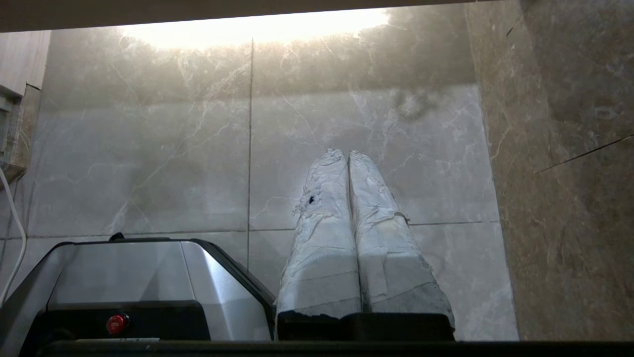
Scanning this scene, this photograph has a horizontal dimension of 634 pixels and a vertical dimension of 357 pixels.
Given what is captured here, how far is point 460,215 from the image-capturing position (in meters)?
0.706

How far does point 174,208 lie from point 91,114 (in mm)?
349

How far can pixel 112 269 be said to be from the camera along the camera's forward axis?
483 millimetres

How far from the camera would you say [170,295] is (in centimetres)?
47.0

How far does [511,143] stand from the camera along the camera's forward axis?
64.2 cm

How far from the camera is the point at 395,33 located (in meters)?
0.821

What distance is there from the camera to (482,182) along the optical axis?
0.721m

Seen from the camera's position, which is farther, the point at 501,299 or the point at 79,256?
the point at 501,299

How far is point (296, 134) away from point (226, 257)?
0.353 meters

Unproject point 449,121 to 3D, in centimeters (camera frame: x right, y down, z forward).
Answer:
(31.2, -13.5, 76.0)

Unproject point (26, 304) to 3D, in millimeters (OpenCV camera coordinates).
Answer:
(-440, 191, 479)

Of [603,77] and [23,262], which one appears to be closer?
[603,77]

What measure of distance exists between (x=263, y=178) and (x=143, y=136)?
0.330 meters

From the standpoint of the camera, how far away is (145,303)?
1.539 ft

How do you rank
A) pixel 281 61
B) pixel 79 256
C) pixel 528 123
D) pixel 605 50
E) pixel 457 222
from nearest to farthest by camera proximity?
pixel 605 50 → pixel 79 256 → pixel 528 123 → pixel 457 222 → pixel 281 61

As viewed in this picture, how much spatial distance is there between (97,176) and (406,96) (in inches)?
30.80

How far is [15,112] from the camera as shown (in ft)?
2.612

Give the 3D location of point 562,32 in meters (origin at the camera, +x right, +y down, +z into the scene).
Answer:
(0.380, -0.226, 0.495)

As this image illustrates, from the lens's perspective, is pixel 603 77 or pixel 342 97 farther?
pixel 342 97

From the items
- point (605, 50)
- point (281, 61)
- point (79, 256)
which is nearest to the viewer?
point (605, 50)

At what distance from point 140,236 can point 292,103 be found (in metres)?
0.479

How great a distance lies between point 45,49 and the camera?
0.866 m

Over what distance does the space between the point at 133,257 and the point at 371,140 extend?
1.748ft
